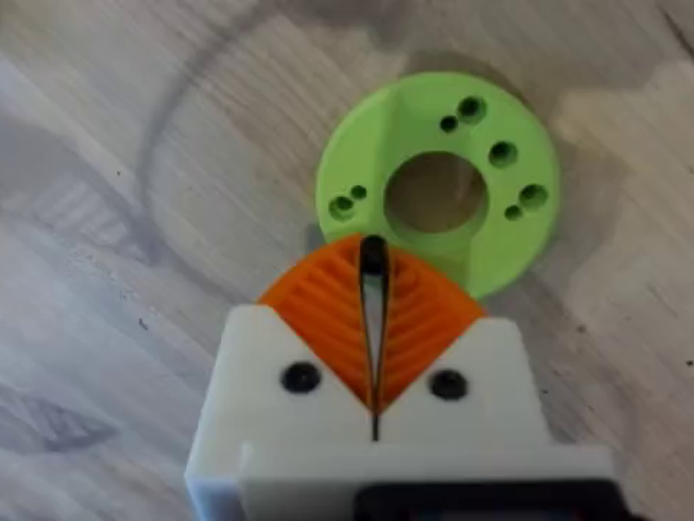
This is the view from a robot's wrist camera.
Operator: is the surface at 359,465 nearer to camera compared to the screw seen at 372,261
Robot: yes
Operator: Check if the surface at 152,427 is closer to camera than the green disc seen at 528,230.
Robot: no
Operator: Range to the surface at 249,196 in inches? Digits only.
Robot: 8.7
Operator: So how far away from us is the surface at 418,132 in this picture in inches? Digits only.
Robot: 7.2
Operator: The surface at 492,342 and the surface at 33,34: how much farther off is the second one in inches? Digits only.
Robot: 2.0
